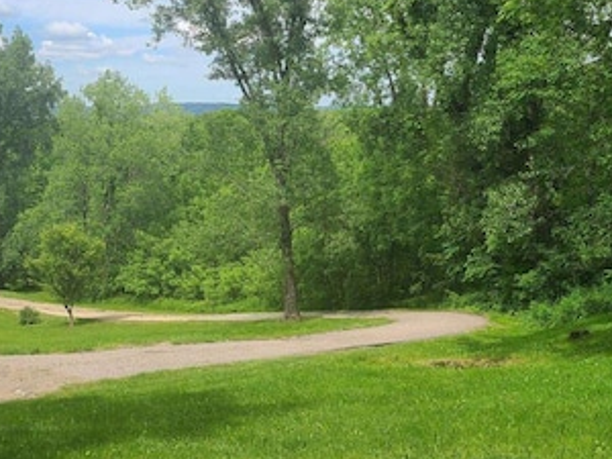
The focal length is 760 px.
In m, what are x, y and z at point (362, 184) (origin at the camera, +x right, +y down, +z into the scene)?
(2.94, -2.31, 39.78)

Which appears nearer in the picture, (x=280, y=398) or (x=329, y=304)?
(x=280, y=398)

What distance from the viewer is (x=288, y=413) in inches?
460

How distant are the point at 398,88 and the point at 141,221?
36105 millimetres

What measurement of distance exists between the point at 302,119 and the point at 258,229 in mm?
10454

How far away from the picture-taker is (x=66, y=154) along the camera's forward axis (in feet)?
221

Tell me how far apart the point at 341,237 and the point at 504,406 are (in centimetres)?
2936

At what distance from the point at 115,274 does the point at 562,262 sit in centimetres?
4361

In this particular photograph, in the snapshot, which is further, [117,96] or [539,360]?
[117,96]

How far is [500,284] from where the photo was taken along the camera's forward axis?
107ft

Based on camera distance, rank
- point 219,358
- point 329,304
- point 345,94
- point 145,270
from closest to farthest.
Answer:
1. point 219,358
2. point 345,94
3. point 329,304
4. point 145,270

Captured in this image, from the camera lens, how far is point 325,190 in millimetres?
36585

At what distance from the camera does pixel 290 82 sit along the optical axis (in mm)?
33591

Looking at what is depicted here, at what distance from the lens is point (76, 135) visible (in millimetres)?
66008

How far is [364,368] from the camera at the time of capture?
55.5ft

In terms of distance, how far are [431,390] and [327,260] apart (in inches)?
1193

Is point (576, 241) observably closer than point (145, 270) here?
Yes

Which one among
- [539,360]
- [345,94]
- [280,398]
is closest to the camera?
[280,398]

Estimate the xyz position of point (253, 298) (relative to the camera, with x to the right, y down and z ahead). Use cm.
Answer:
(-360, 487, 5291)

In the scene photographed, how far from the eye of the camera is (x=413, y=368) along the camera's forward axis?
55.1 feet

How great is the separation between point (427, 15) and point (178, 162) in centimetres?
3937

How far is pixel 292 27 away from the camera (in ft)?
112

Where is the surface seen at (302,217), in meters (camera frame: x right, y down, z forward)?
(-0.15, -0.63, 41.53)
